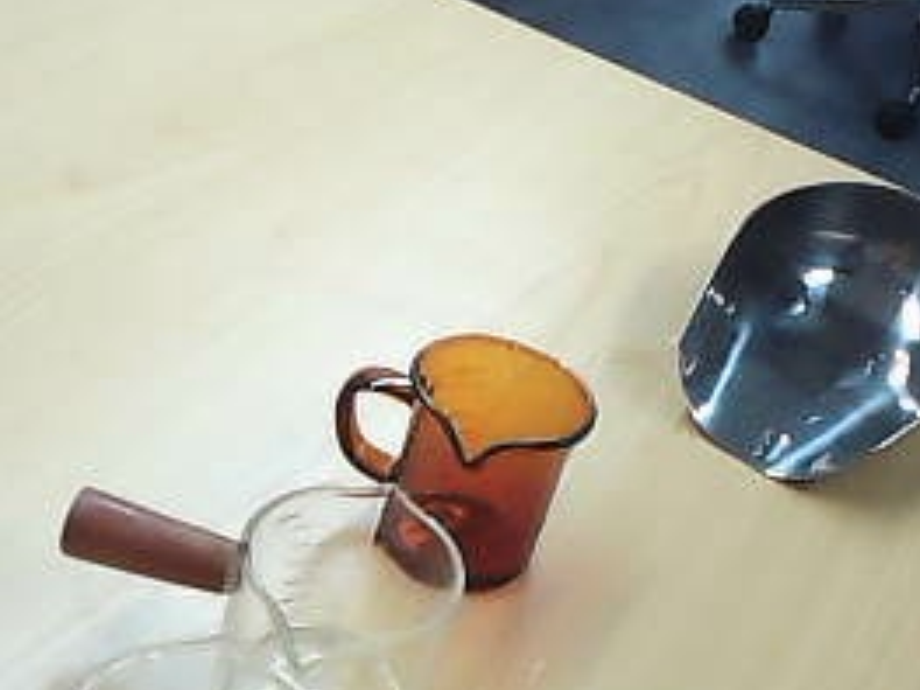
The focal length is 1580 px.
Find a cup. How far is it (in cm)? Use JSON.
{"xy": [494, 429], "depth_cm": 47.4}
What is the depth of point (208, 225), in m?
0.643
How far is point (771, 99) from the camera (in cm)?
304.7
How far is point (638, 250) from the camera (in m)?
0.723
